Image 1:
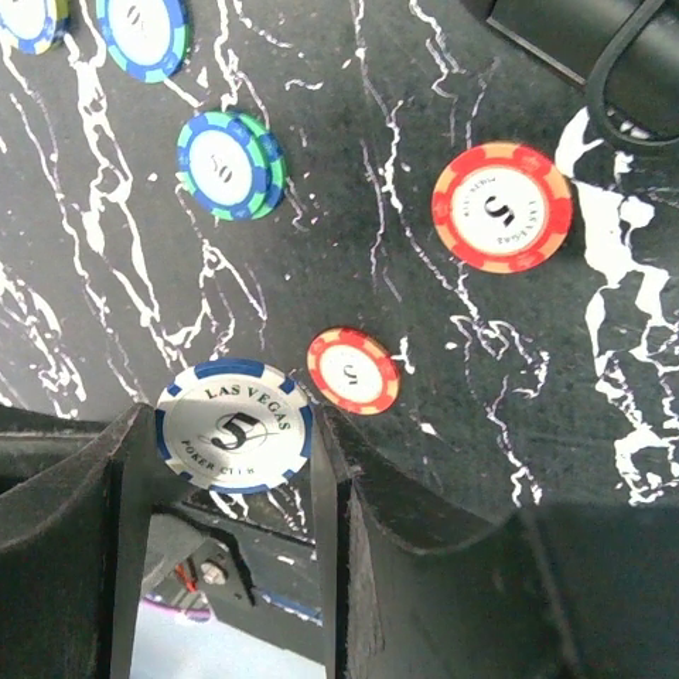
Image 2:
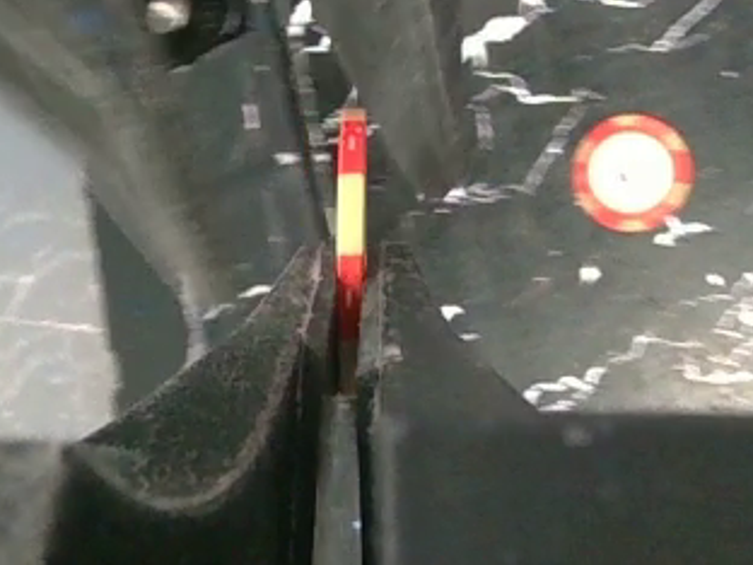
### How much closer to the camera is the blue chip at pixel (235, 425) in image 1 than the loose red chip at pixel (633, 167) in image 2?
0.207m.

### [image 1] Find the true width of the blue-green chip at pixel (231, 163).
0.041m.

